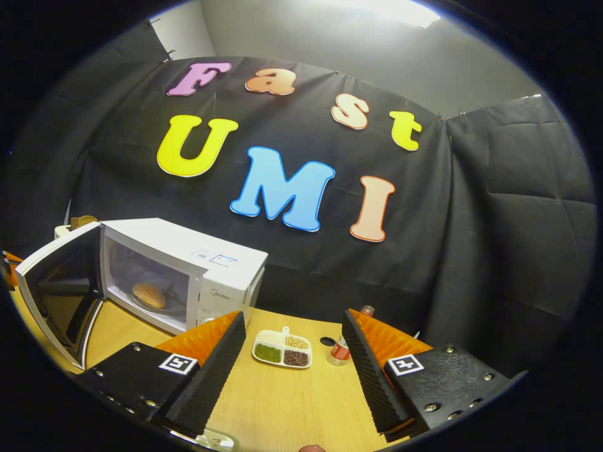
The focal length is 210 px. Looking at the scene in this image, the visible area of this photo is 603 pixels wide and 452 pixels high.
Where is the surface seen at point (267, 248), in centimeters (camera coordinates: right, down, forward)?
(-12.4, 9.3, 73.0)

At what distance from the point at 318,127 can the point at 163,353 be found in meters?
0.88

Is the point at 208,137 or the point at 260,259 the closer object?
the point at 260,259

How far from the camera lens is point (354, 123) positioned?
30.14 inches

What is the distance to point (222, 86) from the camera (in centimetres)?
68.9

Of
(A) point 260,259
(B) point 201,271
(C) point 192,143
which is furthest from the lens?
(C) point 192,143

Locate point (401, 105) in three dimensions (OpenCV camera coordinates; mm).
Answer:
(537, -735, 794)

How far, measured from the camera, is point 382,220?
2.510ft

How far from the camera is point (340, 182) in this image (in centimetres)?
75.2

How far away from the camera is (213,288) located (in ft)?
0.96

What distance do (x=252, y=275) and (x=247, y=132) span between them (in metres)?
0.65

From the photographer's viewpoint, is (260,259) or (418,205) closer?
(260,259)

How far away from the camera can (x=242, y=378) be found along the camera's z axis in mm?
287

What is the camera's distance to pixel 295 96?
0.73 meters

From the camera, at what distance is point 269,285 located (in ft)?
2.38

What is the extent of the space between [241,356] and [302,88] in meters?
1.16

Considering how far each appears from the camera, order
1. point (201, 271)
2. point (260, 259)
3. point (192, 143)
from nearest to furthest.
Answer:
1. point (201, 271)
2. point (260, 259)
3. point (192, 143)

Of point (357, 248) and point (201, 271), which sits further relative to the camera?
point (357, 248)

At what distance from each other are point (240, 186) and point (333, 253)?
17.79 inches

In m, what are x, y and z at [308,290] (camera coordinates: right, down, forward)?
(0.027, 0.280, 0.735)

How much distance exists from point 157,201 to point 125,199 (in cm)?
20.0

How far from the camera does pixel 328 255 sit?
29.29 inches

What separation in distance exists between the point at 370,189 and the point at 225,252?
0.61 meters
